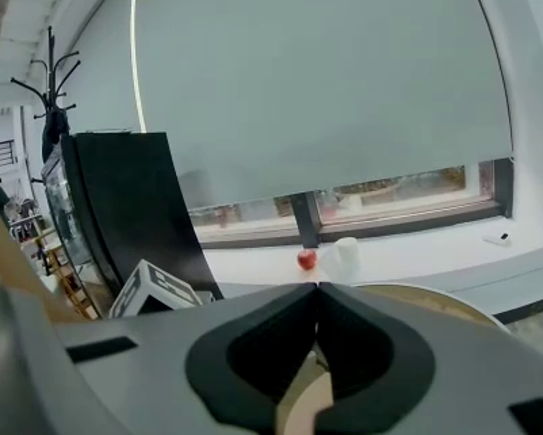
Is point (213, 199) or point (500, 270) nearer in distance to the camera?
point (500, 270)

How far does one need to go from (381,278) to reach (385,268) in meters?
0.053

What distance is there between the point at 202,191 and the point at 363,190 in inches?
32.51

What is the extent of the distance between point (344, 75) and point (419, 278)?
2.373 feet

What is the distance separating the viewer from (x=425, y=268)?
1.762 feet

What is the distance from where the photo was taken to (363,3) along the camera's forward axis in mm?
422

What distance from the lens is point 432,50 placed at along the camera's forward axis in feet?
1.289

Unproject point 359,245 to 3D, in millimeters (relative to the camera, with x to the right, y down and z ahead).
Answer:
(367, 130, 819)

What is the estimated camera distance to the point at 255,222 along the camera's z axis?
51.94 inches

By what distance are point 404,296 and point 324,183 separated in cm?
47.1

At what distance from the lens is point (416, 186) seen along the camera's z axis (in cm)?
87.0

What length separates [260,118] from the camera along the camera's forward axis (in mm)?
752

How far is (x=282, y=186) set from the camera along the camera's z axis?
32.44 inches

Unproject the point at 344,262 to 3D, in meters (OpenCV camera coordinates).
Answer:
(0.247, 0.161, 0.680)

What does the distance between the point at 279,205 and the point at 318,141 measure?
21.87 inches

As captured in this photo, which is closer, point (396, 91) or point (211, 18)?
point (396, 91)

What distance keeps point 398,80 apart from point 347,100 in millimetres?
192

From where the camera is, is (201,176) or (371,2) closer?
(371,2)

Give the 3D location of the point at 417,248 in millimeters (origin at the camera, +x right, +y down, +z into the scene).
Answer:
(534, 135, 641)

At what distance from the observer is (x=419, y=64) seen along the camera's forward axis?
1.424ft

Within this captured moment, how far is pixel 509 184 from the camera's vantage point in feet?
1.499
